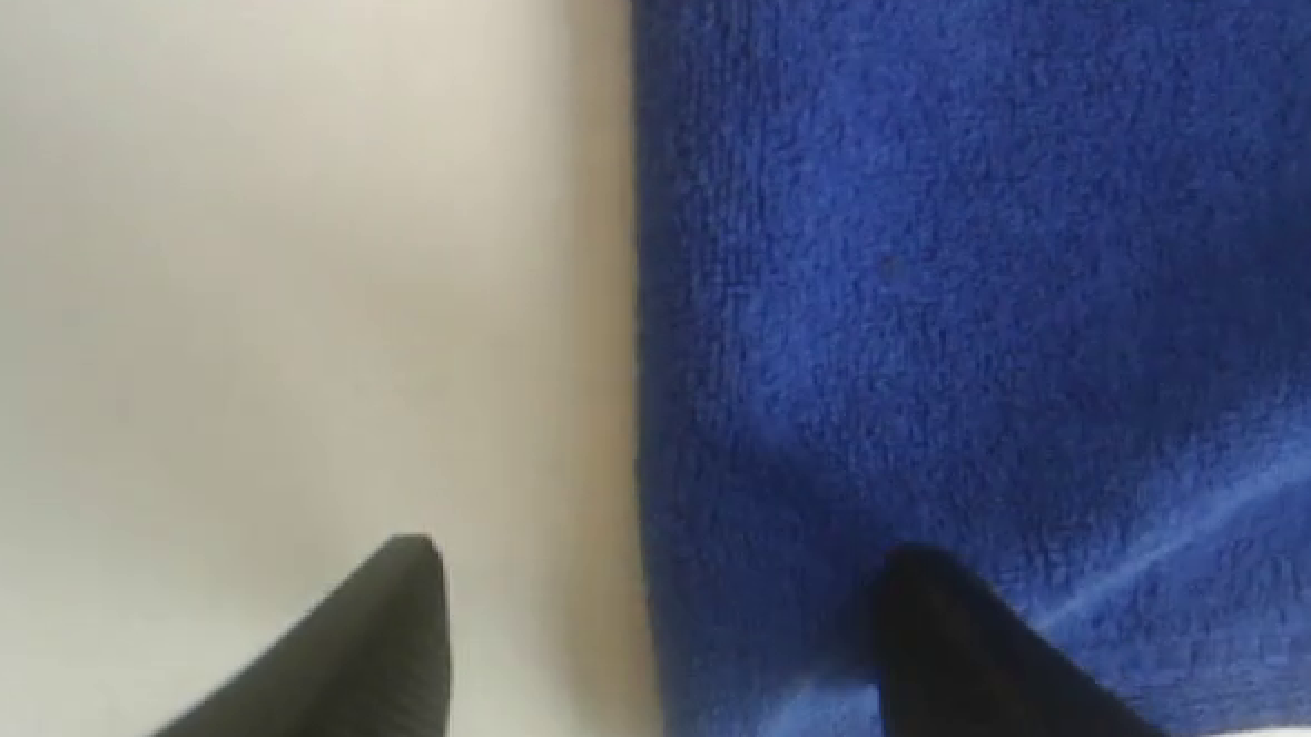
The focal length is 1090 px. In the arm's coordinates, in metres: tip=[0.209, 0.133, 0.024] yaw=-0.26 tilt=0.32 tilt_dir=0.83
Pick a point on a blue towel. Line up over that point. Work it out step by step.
Blue towel: pixel (1011, 123)
Where the gripper would land: (649, 600)
Offset right in the image ≈ 0.044 m
Offset up in the image ≈ 0.057 m
Image right, in the arm's axes = (cos(yaw), sin(yaw)) = (cos(-0.26), sin(-0.26)) = (0.966, -0.257)
Image up, in the arm's axes = (-sin(yaw), cos(yaw)) = (0.257, 0.966)
Move = offset right × image right + offset up × image up = 0.044 × (0.966, -0.257) + 0.057 × (0.257, 0.966) = (0.057, 0.044) m
New position = tip + move = (0.209, 0.133) + (0.057, 0.044) = (0.266, 0.177) m
Distance to move = √(0.057² + 0.044²) = 0.072 m
Lined up before the move (within 0.02 m)? 0.072 ≥ 0.02, so no
